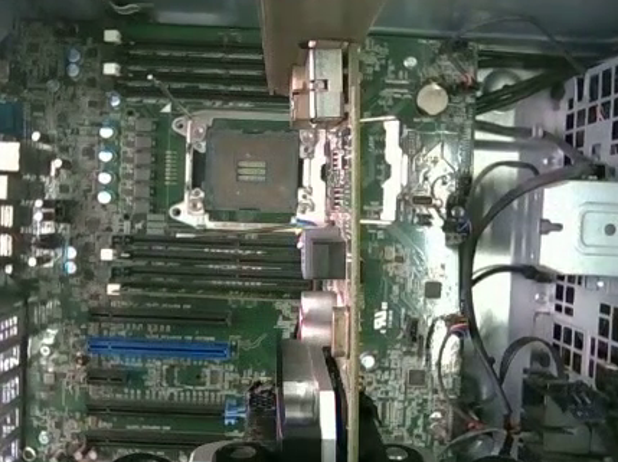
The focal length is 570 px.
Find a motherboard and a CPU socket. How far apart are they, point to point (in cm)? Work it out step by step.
Motherboard: at (177, 197), depth ≈ 36.3 cm
CPU socket: at (251, 179), depth ≈ 36.2 cm
Gap in the image plane ≈ 4.9 cm
Depth gap = 36.3 − 36.2 = 0.1 cm
Total distance = √(gap in the image plane² + depth gap²) = √(4.9² + 0.1²) = 4.9 cm
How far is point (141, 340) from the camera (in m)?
0.37
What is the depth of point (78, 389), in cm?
36.9
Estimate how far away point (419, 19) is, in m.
0.34
